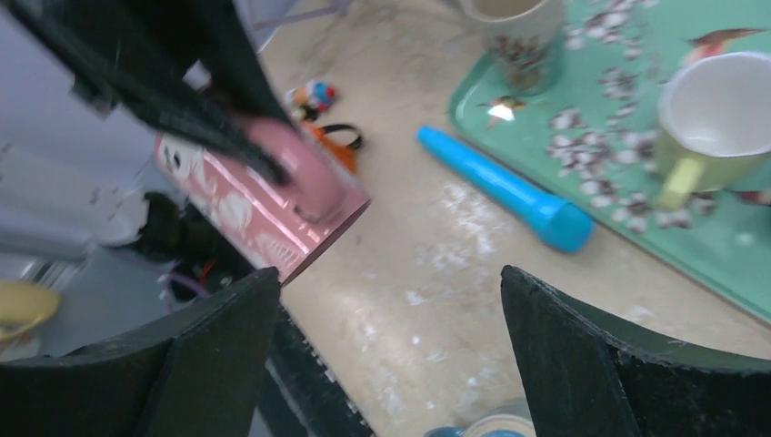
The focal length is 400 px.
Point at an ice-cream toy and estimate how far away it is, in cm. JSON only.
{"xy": [560, 223], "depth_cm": 37.5}
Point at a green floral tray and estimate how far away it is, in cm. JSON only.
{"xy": [574, 141], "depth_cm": 43.1}
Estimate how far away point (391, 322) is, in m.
0.47
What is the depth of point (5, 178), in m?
0.38
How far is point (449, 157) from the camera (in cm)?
46.6
